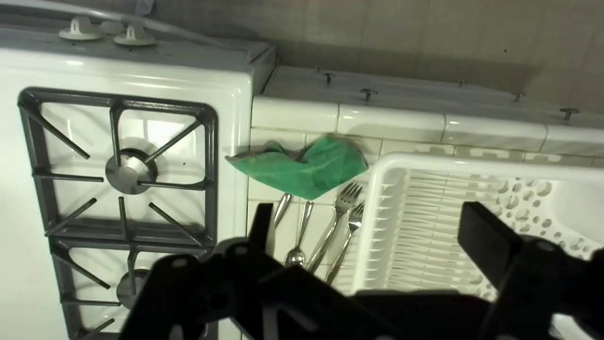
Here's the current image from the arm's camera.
Of pixel (566,97) and the stove located at (231,142), the camera is farther from pixel (566,97).
Pixel (481,151) has a depth from the camera of 485 mm.
Seen from the camera, the green cloth located at (306,170) lies at a depth of 476 mm.
The distance from the camera to the spoon located at (296,256) is 561 mm.
